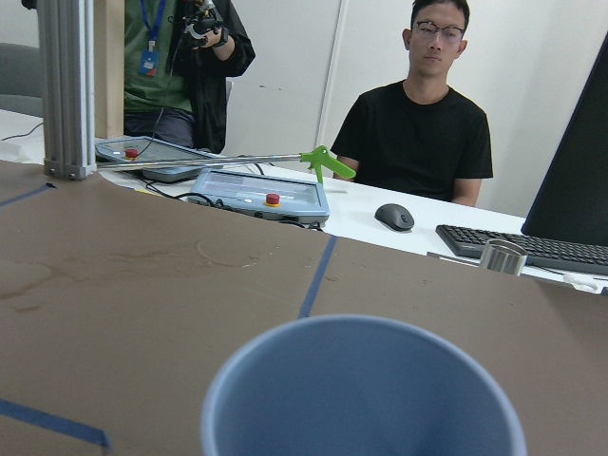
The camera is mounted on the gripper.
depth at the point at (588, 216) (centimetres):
64
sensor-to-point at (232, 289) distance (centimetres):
44
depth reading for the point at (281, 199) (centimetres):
95
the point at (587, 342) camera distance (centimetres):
46
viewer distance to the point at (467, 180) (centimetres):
145
